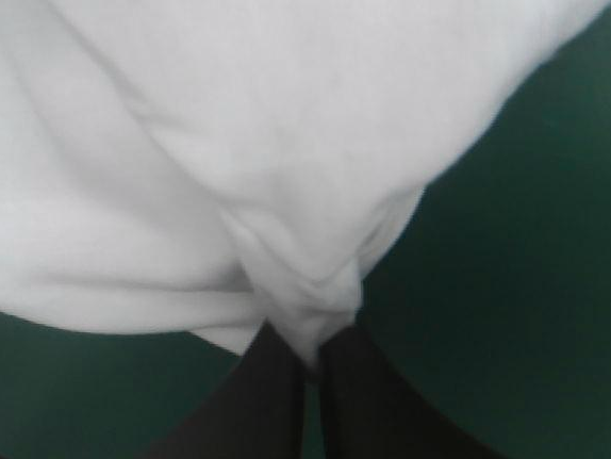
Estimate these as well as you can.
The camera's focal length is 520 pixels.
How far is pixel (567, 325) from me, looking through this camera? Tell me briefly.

11.0 cm from the camera.

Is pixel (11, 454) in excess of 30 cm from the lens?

No

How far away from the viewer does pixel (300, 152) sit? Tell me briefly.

7.5 cm.

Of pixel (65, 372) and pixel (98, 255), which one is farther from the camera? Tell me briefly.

It would be pixel (65, 372).

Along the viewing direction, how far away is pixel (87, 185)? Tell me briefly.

Estimated at 11.5 cm.

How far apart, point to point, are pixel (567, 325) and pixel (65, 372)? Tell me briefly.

Looks like 14.6 cm.

